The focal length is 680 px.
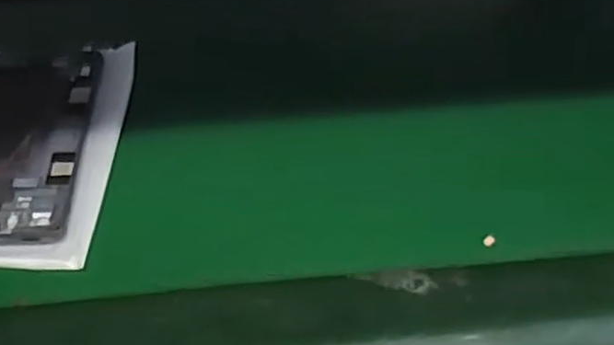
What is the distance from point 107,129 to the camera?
443mm

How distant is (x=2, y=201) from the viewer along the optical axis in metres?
0.403

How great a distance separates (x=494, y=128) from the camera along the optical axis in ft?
1.722

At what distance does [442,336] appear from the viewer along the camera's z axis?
13.76 inches

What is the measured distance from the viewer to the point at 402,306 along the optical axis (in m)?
0.357

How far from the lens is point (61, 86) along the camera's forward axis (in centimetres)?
46.7

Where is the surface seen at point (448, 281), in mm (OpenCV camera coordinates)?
(75, 58, 368)

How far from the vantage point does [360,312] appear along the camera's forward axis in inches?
13.95

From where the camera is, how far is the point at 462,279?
370 mm

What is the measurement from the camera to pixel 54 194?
1.340ft

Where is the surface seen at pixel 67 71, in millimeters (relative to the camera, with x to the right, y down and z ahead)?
(-174, -74, 481)

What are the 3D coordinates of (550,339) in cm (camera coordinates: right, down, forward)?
(12.3, 8.5, 35.5)
